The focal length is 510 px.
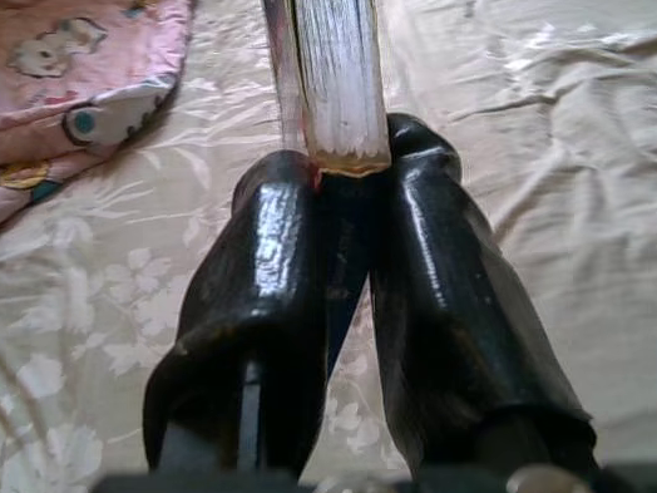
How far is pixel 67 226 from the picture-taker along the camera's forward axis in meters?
0.614

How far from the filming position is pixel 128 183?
2.132 ft

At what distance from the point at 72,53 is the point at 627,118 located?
0.889 metres

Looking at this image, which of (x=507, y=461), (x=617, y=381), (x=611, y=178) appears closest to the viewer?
(x=507, y=461)

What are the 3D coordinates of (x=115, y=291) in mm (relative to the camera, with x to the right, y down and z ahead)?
(-229, 49, 535)

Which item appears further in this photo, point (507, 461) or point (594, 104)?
point (594, 104)

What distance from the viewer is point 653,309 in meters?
0.421

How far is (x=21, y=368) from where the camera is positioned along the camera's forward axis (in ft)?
1.606

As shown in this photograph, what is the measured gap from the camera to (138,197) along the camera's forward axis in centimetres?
62.9

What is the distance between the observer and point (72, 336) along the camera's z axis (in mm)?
505

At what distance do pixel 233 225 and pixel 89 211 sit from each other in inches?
24.67

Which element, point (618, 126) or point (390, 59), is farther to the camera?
point (390, 59)

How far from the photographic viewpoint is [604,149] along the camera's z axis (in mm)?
544

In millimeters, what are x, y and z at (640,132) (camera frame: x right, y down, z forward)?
(349, -128, 551)

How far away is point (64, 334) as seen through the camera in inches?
20.04

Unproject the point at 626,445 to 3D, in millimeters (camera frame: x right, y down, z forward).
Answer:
(213, 143, 362)

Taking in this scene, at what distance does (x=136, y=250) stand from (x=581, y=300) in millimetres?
464

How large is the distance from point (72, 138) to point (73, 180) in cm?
5.6

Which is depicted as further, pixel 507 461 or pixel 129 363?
pixel 129 363

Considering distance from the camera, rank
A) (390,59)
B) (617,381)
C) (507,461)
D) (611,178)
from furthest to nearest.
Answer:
(390,59) → (611,178) → (617,381) → (507,461)

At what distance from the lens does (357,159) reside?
0.255 feet

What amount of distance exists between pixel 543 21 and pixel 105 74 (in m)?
0.694

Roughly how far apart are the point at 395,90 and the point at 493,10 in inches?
9.51
